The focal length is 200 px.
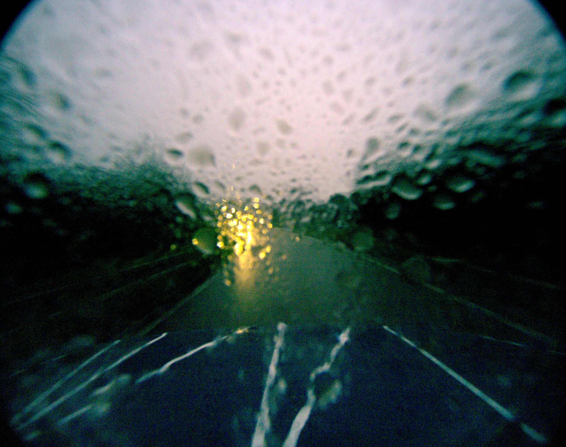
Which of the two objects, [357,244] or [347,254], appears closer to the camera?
[347,254]

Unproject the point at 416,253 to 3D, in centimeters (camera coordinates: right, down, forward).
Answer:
(785, 166, 1180)

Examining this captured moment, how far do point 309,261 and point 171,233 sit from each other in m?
15.5

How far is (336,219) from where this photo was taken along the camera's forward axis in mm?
72893

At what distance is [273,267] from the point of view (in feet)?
24.1

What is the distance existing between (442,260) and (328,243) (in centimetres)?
706

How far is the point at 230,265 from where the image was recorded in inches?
326

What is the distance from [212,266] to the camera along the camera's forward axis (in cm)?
777

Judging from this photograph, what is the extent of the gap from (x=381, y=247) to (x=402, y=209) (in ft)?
11.6

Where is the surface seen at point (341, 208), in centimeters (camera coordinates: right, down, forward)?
(1622, -501, 5637)

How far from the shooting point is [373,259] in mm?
8777

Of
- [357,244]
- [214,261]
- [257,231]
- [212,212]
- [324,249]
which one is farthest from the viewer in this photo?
[212,212]

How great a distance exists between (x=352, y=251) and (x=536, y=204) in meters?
7.34

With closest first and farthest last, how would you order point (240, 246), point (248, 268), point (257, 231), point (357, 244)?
point (248, 268) < point (240, 246) < point (357, 244) < point (257, 231)

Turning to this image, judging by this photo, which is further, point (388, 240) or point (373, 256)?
point (388, 240)

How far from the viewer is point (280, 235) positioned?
22322mm

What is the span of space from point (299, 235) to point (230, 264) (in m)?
16.6

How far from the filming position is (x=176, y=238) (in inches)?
812

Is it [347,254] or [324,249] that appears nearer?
[347,254]

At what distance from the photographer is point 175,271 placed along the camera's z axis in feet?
18.4

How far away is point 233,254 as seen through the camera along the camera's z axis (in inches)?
433

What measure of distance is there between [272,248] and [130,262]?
9.18 metres

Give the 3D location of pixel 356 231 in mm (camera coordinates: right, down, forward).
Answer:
(8250, 665, 22724)
